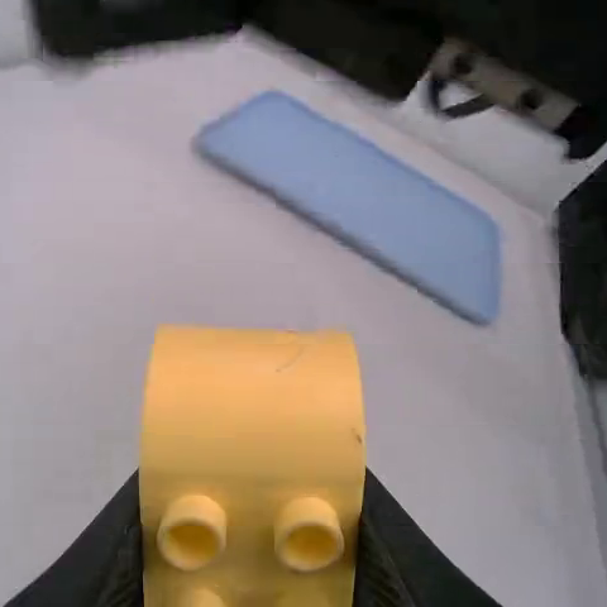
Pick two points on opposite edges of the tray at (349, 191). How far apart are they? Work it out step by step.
True size ~ 40.7 cm
Edge pixels: (228, 113), (500, 280)
Apparent size = sqrt((500 - 228)**2 + (280 - 113)**2) = 319 px
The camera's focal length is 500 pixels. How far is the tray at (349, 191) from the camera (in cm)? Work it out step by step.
Distance = focal length * true size / apparent size = 500 * 40.7 / 319 = 63.8 cm
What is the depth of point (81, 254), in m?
0.379
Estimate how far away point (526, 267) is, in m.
0.694
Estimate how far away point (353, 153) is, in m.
0.707
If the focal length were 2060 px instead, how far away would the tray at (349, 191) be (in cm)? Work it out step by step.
Distance = focal length * true size / apparent size = 2060 * 40.7 / 319 = 262.8 cm
